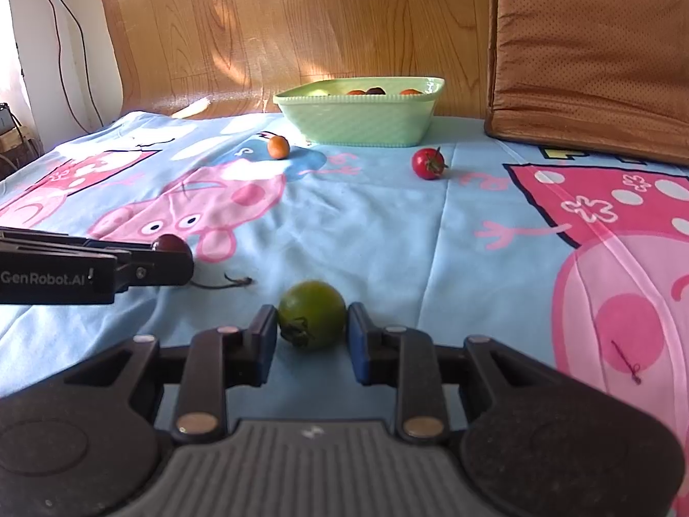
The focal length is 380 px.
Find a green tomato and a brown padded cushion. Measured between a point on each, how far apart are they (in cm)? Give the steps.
Green tomato: pixel (311, 309), depth ≈ 13.9 cm
Brown padded cushion: pixel (605, 56), depth ≈ 34.7 cm
Gap across the image ≈ 45.4 cm
Depth gap = 34.7 − 13.9 = 20.8 cm
Total distance = √(gap across the image² + depth gap²) = √(45.4² + 20.8²) = 49.9 cm
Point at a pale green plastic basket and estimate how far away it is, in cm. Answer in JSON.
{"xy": [325, 114], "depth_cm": 36.6}
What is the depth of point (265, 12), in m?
0.521
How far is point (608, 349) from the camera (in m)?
0.122
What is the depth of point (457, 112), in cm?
49.0
